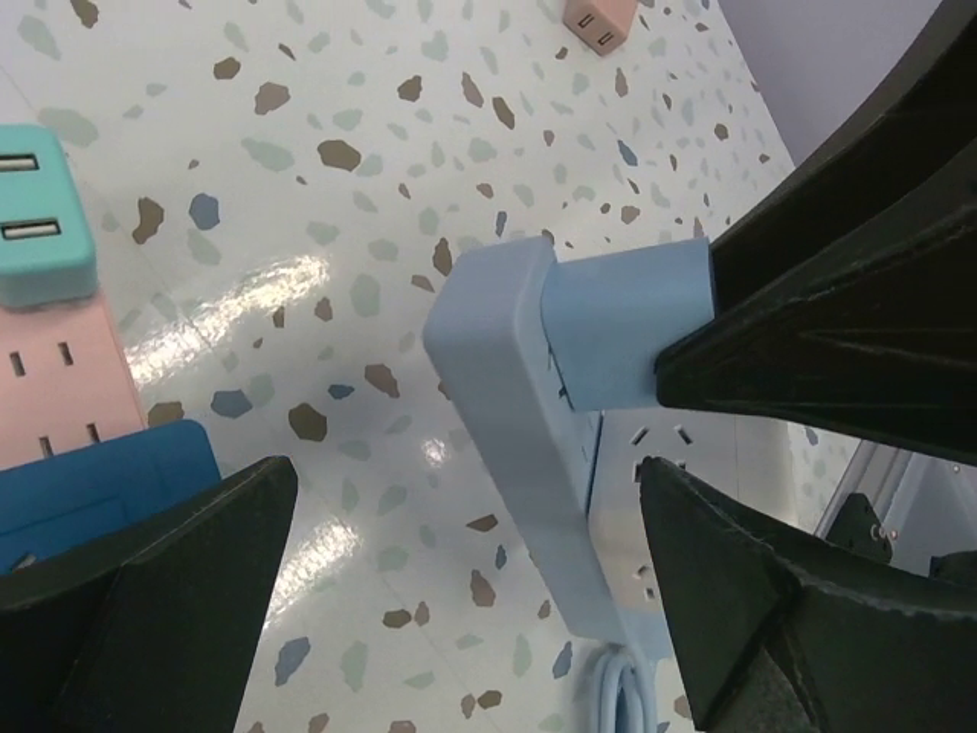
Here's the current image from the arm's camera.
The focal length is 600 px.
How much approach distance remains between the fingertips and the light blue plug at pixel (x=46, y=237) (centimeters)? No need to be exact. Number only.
5
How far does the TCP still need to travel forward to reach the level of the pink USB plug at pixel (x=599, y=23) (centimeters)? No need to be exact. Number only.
34
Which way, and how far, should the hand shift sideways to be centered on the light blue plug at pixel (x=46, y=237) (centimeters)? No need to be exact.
left 11
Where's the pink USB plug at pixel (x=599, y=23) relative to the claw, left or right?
right
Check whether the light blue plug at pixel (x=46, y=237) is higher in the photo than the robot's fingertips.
yes
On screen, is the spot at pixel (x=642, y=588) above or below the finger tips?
below
